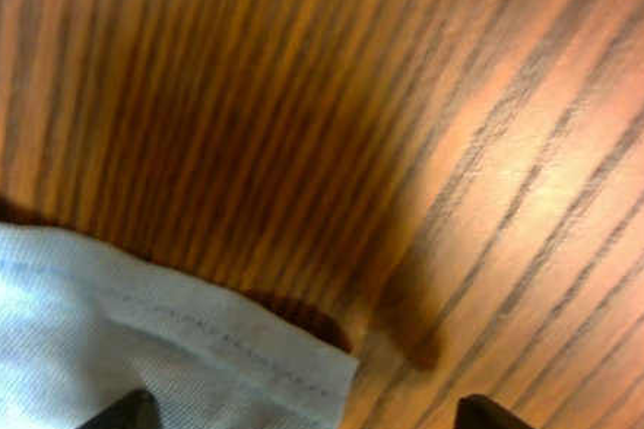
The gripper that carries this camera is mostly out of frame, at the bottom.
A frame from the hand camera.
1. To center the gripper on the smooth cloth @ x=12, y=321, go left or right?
Left
